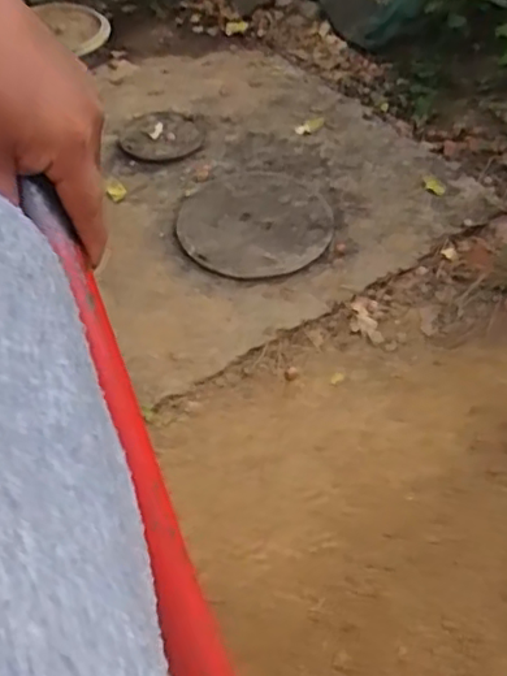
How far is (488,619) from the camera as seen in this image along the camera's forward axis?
1.12 m

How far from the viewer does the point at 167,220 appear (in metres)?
1.76

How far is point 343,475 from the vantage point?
1.40 m

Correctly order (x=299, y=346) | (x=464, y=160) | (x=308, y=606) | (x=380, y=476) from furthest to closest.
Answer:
(x=464, y=160), (x=299, y=346), (x=380, y=476), (x=308, y=606)

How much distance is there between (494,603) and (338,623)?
24.1 cm

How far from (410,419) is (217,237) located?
0.61 meters

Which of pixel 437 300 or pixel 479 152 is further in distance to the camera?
pixel 479 152

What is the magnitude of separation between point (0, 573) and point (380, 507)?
120.0 centimetres

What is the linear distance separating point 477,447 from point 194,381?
0.57 m

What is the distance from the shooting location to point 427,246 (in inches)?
66.78

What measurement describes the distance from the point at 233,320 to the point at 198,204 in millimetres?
361

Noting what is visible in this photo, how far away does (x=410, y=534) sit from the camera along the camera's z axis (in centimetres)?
126.6

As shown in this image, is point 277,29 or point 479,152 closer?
point 479,152

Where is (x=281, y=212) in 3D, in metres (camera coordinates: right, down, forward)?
(0.067, -0.301, 1.737)

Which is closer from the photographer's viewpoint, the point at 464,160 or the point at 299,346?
the point at 299,346

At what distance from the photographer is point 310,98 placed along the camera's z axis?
81.33 inches

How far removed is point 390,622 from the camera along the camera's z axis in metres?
1.15

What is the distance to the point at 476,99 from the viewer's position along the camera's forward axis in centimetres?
207.8

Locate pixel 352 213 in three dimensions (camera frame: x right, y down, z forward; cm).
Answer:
(24.2, -30.2, 176.6)

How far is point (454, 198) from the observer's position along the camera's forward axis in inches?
70.10

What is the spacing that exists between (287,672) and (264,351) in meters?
0.63

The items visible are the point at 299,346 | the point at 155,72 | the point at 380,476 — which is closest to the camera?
the point at 380,476

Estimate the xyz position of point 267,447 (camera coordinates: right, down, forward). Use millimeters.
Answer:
(27, 218, 1460)
